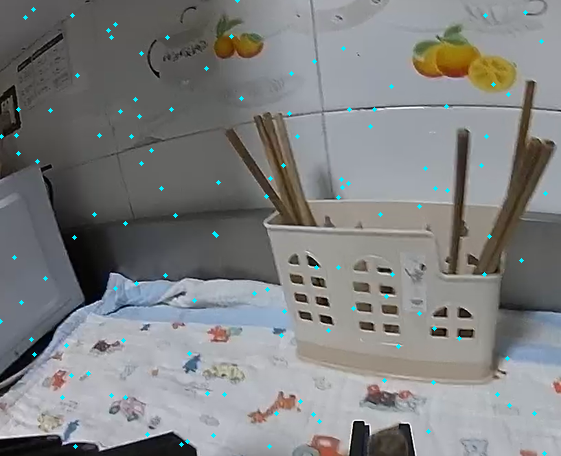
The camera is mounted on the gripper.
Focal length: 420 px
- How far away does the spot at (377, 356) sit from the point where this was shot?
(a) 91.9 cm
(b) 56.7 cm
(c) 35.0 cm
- (c)
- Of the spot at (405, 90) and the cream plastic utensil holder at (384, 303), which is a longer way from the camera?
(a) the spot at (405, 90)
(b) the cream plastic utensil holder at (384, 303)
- (a)
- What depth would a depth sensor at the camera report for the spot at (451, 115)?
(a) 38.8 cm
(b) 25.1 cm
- (a)
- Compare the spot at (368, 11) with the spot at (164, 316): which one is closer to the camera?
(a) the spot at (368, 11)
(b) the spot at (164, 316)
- (a)
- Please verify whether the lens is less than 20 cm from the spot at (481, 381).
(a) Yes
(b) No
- (b)
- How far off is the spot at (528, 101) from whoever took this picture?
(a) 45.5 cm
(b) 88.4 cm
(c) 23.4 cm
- (c)
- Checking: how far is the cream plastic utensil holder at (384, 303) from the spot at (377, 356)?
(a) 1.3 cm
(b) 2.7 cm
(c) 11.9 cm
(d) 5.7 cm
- (d)
